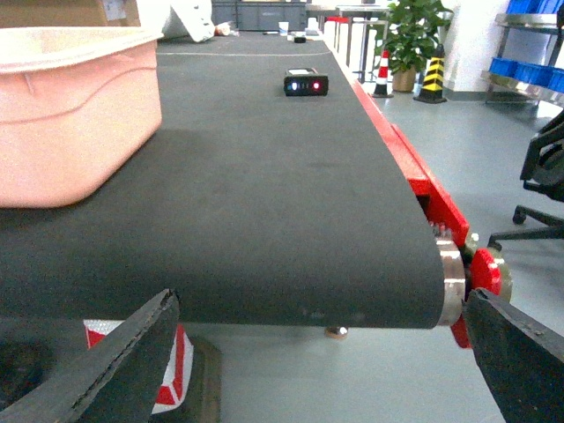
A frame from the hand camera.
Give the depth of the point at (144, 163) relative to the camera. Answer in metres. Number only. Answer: 0.460
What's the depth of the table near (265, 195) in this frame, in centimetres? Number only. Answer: 39.2
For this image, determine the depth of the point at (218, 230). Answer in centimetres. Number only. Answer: 33.6
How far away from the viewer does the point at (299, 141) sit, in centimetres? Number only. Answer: 54.8
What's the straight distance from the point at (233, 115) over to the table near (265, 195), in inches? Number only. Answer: 13.2
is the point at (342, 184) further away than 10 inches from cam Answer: yes
